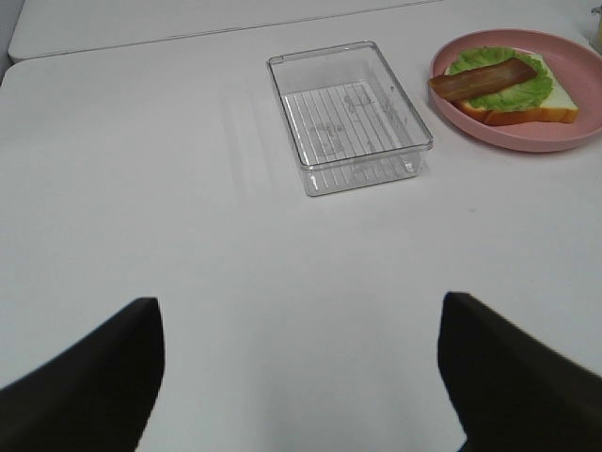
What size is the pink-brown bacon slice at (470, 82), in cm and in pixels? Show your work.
Actual size ≈ 12.0 cm
Edges: (435, 91), (531, 68)
Size in pixels = √((531 − 435)² + (91 − 68)²) = 99 px
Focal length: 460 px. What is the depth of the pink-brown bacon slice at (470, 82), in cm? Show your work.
Depth = focal length × actual size / size in pixels = 460 × 12.0 / 99 = 55.8 cm
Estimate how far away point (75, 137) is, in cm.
54.1
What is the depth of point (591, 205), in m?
0.454
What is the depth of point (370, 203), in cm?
46.4
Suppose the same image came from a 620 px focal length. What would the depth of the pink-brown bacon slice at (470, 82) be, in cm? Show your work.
Depth = focal length × actual size / size in pixels = 620 × 12.0 / 99 = 75.2 cm
